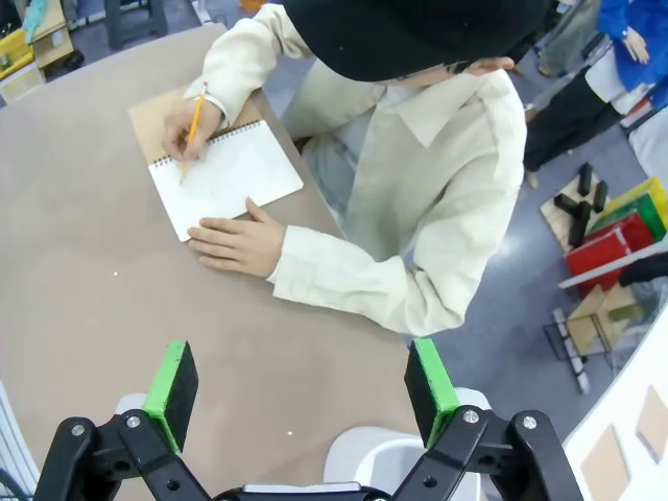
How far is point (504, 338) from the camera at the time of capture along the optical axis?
1.628 metres

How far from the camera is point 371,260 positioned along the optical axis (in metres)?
0.525

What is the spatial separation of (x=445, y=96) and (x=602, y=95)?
122.9 cm

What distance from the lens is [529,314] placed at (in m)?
1.699

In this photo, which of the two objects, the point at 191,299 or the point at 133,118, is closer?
the point at 191,299

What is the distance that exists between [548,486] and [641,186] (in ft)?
8.385

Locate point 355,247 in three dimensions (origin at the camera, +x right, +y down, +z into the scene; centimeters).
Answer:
(2.9, -1.7, 53.4)

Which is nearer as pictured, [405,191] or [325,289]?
[325,289]

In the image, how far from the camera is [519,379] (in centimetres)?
158.1

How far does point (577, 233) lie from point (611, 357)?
768mm

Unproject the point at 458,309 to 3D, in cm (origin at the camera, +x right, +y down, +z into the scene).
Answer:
(17.5, 7.0, 51.6)

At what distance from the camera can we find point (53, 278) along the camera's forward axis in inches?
18.02

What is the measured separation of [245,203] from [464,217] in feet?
1.031

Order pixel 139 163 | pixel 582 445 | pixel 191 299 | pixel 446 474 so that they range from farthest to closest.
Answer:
pixel 582 445 > pixel 139 163 > pixel 191 299 > pixel 446 474

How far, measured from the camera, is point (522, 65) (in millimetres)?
2256

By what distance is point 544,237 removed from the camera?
6.129 feet

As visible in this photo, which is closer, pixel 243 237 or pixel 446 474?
pixel 446 474

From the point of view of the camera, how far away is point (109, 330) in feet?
1.514

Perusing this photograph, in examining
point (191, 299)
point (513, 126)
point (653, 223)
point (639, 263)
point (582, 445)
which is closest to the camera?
point (513, 126)

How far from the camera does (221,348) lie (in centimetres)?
49.5

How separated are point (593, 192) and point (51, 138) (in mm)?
2719

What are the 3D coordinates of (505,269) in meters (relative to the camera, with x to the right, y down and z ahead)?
(0.838, 0.048, 1.739)

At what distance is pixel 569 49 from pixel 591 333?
6.483 ft
